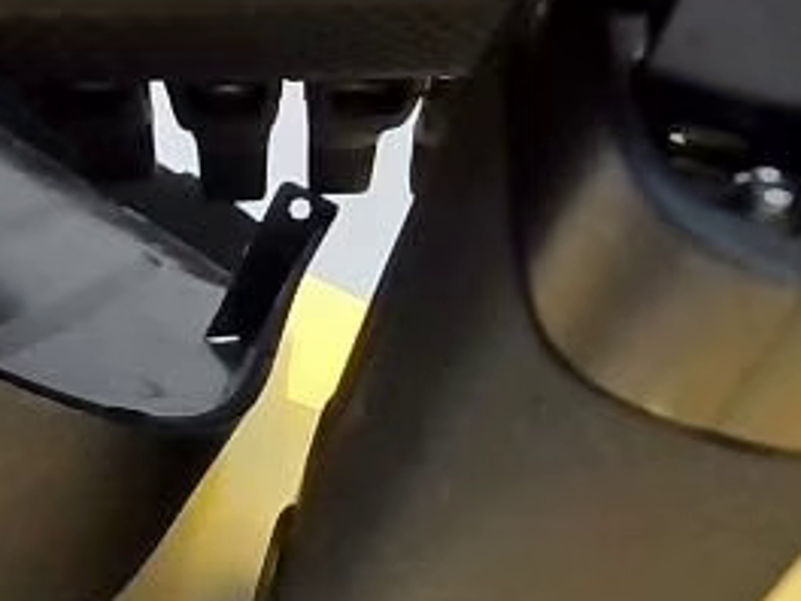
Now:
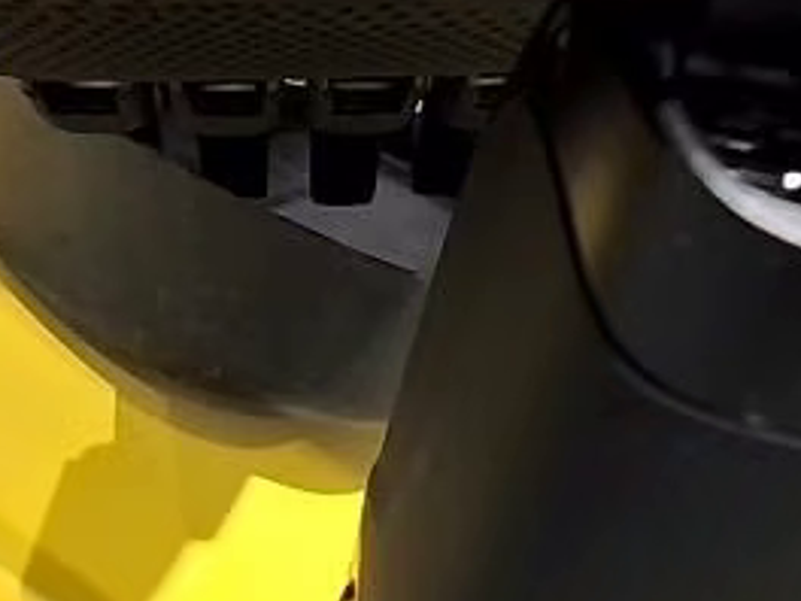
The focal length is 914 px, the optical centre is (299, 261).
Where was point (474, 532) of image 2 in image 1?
on the gripper
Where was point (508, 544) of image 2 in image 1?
on the gripper
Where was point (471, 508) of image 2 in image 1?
on the gripper
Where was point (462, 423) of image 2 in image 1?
on the gripper
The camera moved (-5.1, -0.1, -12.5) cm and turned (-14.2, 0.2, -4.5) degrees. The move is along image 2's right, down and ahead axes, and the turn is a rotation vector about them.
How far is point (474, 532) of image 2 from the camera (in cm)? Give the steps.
Match in image 1: it moves with the camera, so can't triangulate
Depth by eye ≈ 6.2 cm
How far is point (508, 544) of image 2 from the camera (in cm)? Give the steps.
Match in image 1: it moves with the camera, so can't triangulate
Depth by eye ≈ 6.0 cm
